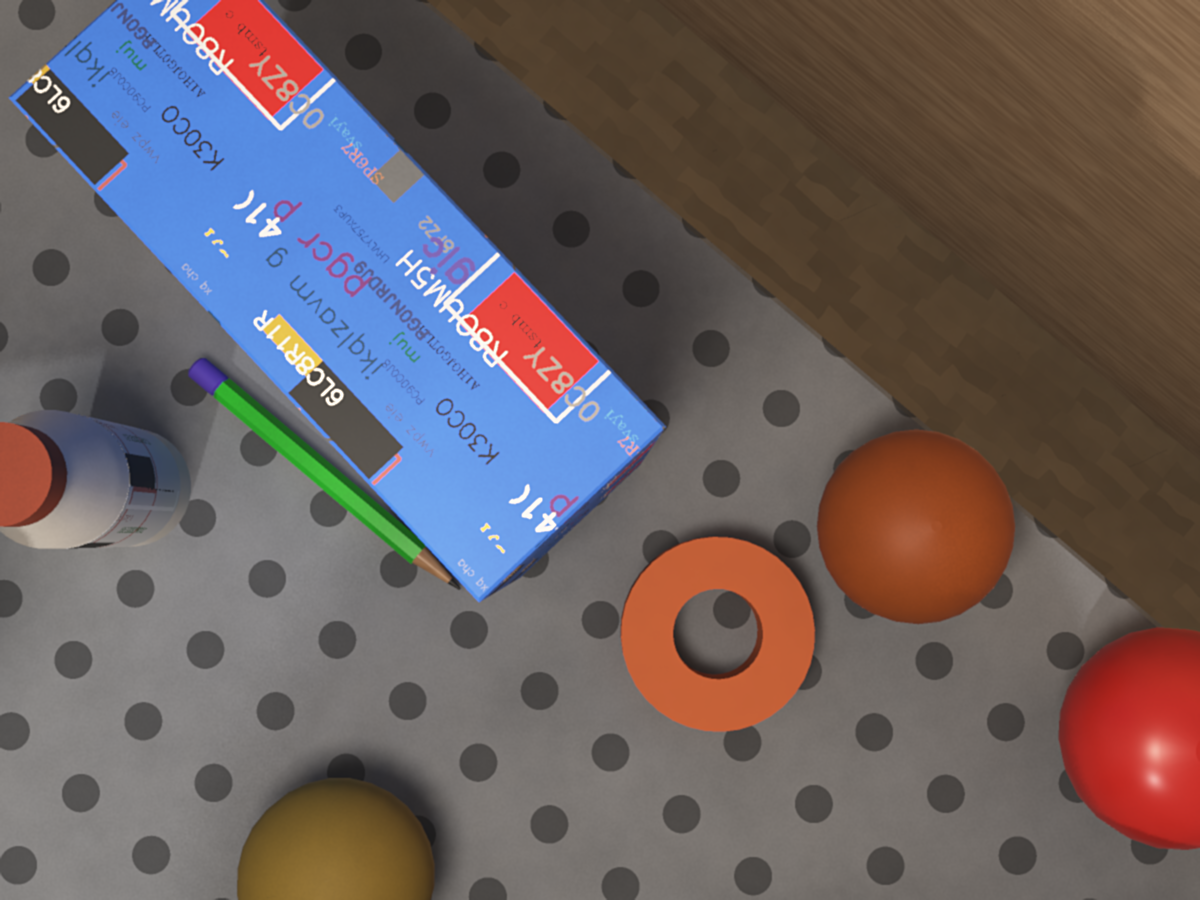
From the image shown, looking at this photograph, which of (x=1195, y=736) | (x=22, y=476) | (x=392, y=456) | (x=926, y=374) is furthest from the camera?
(x=926, y=374)

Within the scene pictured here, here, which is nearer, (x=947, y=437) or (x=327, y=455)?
(x=947, y=437)

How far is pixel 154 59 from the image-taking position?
36.7 cm

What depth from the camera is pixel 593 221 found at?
22.50 inches

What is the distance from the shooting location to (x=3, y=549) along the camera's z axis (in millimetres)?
564

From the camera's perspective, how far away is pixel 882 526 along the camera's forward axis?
503 millimetres

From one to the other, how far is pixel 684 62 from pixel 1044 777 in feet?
2.681

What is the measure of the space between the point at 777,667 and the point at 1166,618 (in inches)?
30.92

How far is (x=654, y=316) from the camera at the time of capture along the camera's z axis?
0.570 metres

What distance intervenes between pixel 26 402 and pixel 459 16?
0.765 meters

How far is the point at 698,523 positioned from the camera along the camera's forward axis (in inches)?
22.27

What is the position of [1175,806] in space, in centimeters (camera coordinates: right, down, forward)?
(18.6, 11.6, 49.7)

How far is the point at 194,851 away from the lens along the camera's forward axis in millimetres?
558

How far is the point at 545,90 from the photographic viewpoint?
124.5cm

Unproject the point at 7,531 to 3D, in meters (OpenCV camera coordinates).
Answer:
(-0.180, 0.025, 0.467)

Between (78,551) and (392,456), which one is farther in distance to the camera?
(78,551)

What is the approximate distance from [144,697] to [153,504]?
8.4 centimetres
